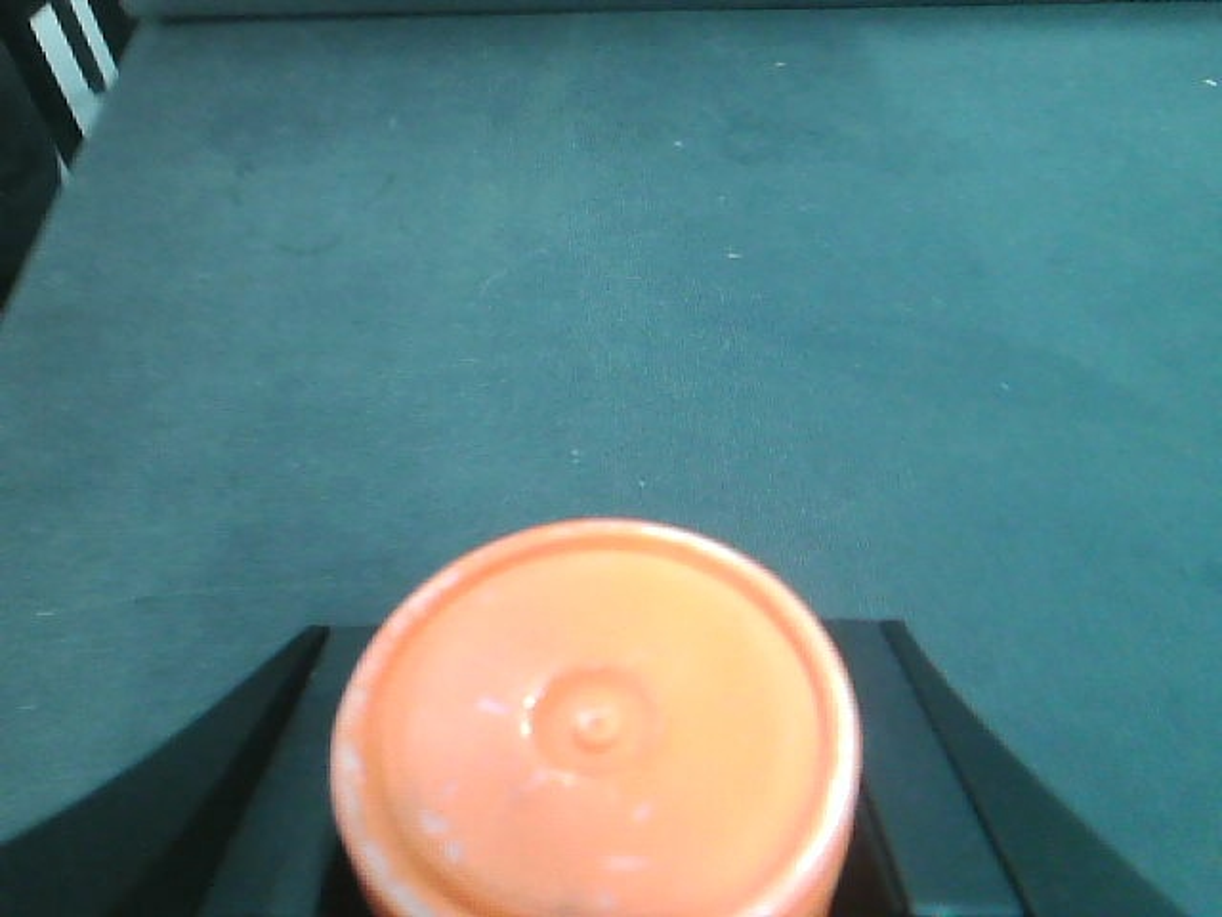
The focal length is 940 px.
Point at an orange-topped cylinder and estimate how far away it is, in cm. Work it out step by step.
Pixel: (600, 721)
Edges: (338, 718), (856, 718)
Size in pixels = 856 - 338 = 518 px
Physical size ≈ 4.6 cm
Distance from the camera = focal length × physical size / size in pixels = 940 × 4.6 / 518 = 8.3 cm
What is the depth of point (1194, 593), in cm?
43.8
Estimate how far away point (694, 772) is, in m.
0.08
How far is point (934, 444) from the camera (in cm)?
49.3
